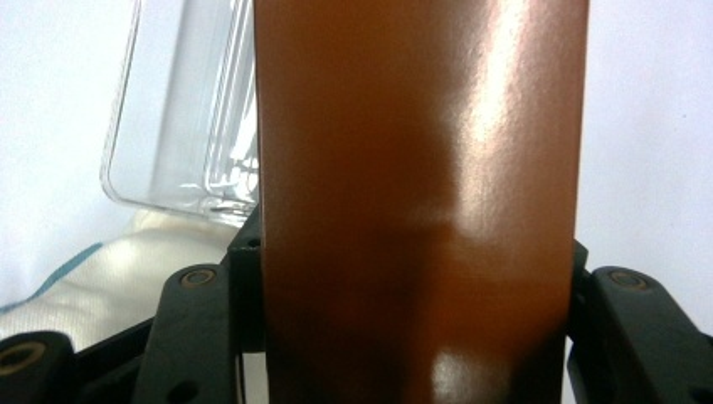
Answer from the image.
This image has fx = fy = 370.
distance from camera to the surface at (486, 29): 6cm
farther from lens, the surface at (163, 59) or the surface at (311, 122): the surface at (163, 59)
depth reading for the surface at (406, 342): 7cm
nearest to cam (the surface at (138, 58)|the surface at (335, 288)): the surface at (335, 288)
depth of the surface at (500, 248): 7cm
